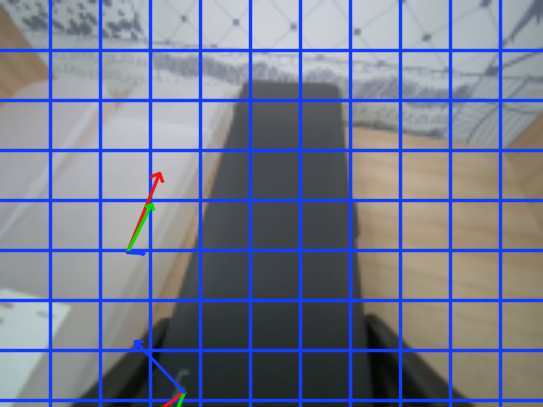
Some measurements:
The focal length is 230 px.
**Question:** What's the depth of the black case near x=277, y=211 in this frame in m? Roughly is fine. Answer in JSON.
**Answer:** {"estimate_m": 0.10}

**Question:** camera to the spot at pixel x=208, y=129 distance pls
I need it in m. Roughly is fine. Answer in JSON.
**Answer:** {"estimate_m": 0.14}

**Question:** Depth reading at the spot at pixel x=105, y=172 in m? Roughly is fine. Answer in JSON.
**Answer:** {"estimate_m": 0.12}

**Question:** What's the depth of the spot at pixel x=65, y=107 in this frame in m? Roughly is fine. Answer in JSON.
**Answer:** {"estimate_m": 0.16}

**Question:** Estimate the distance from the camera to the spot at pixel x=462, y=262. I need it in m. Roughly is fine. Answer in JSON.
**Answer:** {"estimate_m": 0.12}

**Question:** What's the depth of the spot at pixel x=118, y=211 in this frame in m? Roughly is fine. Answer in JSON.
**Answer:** {"estimate_m": 0.10}

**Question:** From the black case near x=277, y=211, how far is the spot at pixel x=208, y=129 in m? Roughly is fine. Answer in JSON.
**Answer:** {"estimate_m": 0.07}

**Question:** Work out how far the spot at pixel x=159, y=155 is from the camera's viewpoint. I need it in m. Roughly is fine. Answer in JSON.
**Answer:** {"estimate_m": 0.12}

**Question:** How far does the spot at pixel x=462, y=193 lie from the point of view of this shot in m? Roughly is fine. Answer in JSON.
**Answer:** {"estimate_m": 0.14}

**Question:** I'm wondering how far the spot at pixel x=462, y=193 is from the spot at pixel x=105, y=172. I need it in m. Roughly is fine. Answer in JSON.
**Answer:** {"estimate_m": 0.20}

